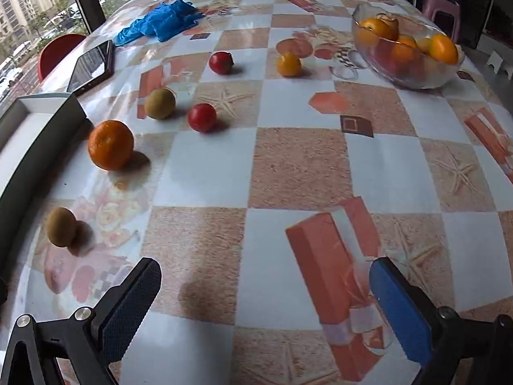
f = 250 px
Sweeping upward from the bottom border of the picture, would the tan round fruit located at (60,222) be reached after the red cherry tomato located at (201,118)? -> no
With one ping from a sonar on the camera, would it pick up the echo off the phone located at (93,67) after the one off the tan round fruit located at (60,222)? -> yes
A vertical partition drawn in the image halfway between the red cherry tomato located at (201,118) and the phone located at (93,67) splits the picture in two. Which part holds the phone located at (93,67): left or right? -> left
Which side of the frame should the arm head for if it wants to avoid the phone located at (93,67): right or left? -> right
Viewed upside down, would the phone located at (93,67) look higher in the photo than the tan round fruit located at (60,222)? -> no
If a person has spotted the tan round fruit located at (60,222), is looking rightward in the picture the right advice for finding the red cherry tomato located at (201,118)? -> yes
